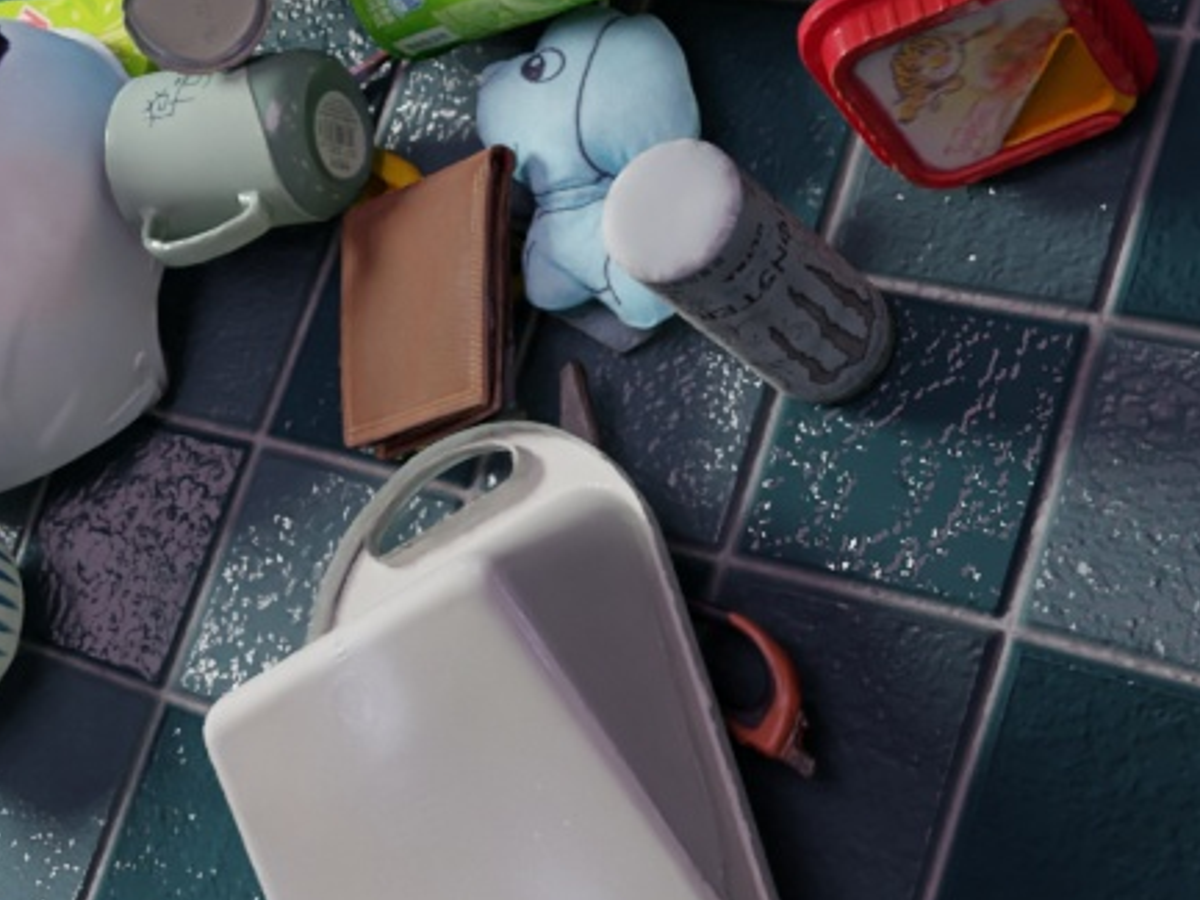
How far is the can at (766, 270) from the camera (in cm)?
98.5
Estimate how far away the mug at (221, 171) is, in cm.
119.3
